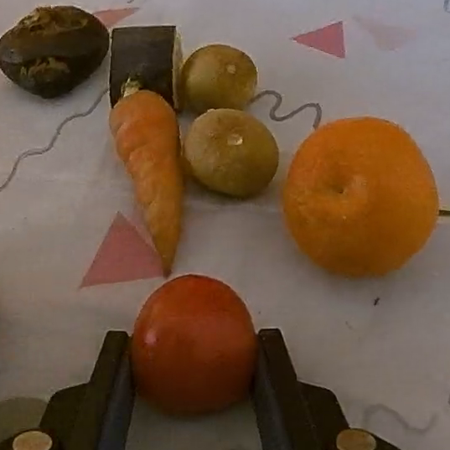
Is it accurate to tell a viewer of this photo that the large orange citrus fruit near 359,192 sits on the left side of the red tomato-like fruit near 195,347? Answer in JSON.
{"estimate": "no"}

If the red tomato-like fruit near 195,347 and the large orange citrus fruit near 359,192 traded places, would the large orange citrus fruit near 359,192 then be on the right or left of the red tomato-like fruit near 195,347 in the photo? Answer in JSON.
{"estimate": "left"}

